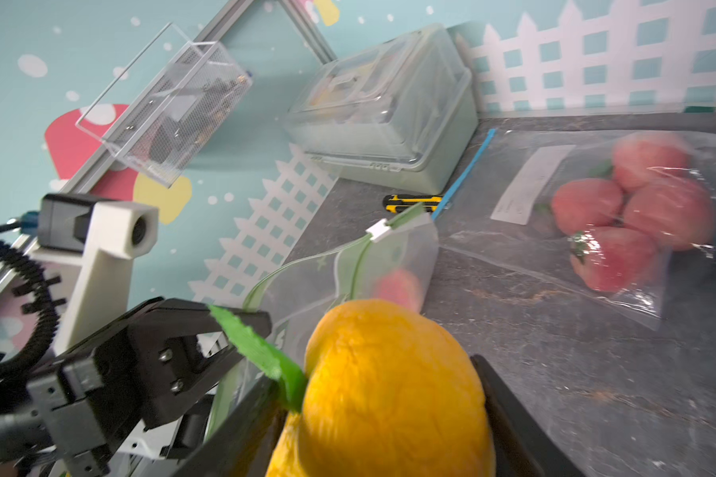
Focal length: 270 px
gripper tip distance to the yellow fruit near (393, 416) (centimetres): 3.2
